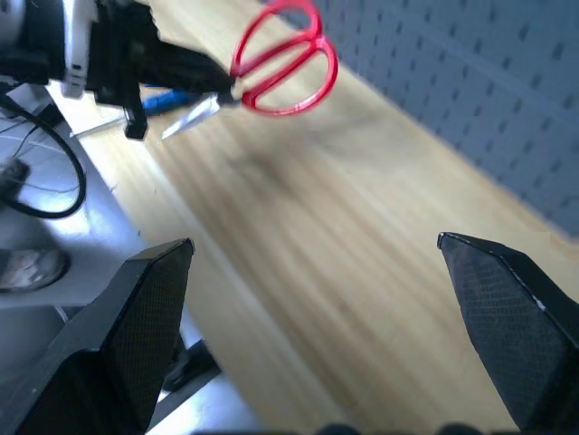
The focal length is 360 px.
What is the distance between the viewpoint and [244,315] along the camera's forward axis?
0.971 feet

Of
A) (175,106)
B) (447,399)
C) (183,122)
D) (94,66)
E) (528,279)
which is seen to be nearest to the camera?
(528,279)

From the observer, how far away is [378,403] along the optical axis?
264 mm

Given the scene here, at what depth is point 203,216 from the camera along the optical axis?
1.110ft

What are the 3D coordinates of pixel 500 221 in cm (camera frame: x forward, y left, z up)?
(31.3, -19.1, -0.3)

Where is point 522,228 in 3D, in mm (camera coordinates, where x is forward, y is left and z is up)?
(309, -208, -10)

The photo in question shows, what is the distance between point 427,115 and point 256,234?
202 mm

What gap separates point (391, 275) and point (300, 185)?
117 mm

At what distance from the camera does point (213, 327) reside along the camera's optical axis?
0.294m

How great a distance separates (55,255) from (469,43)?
124.9cm

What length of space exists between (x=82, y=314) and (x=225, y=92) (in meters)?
0.246

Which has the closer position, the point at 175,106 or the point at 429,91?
the point at 429,91

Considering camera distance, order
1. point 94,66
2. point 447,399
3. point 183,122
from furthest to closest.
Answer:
1. point 183,122
2. point 447,399
3. point 94,66

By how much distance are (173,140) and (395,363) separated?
0.304 metres

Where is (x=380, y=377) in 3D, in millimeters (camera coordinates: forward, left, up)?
(271, -73, -122)

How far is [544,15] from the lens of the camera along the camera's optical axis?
21.3 centimetres

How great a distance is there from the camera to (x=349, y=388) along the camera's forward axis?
27.0 centimetres

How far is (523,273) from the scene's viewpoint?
73 millimetres

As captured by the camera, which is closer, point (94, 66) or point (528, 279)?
point (528, 279)

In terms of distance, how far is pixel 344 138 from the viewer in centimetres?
36.5

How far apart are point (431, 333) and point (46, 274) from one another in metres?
1.171

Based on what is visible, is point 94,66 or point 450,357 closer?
point 94,66

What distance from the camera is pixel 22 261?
1055 mm
